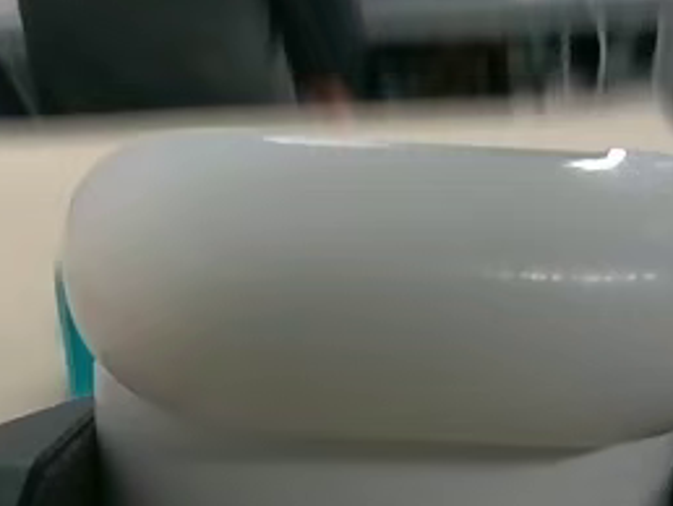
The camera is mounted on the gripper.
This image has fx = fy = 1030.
Prompt: Determine whether the case near 423,405 is located at a distance greater than 6 centimetres from the camera. Return a boolean.
Response: true

Prompt: depth from camera for the spot at 249,202
Report lengths in centimeters. No need to be exact.
Response: Somewhere near 8 centimetres.

Prompt: How far is the spot at 523,452 from where the picture was taken in centimeters? No need to be exact.
Response: Depth: 8 centimetres.

Prompt: For this image, determine the depth of the spot at 423,191. Report lengths in centimeters. No need to be exact.
Response: It's 8 centimetres away.

